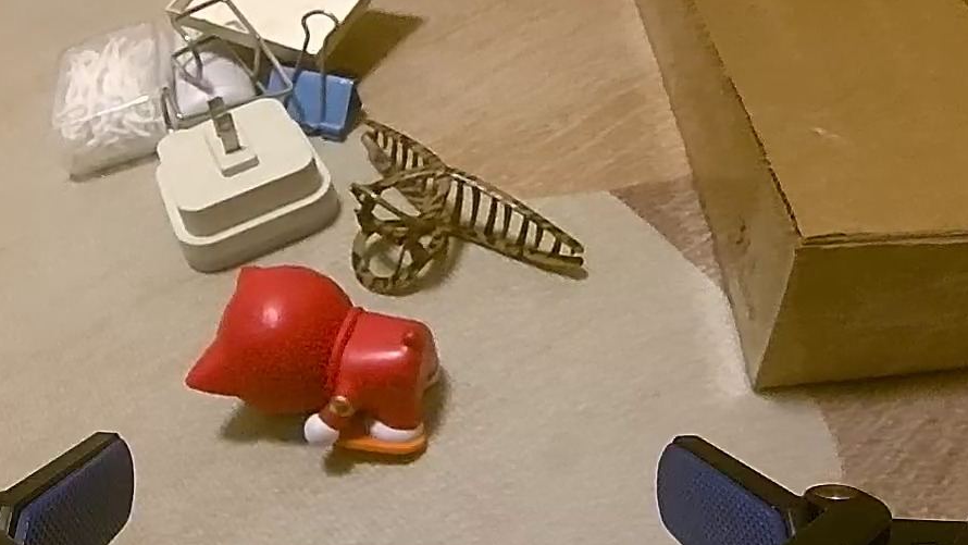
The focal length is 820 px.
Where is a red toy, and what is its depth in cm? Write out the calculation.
Location: (290, 346)
Edges: (222, 315), (421, 406)
Span in the image = √((421 − 222)² + (406 − 315)²) = 219 px
Physical span ≈ 6.5 cm
Depth = focal length × physical span ÷ span in the image = 820 × 6.5 ÷ 219 = 24.3 cm
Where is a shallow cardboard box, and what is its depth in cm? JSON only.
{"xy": [938, 169], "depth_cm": 29.5}
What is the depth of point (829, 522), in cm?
7.9
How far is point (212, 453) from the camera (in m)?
0.25
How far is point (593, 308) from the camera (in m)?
0.27
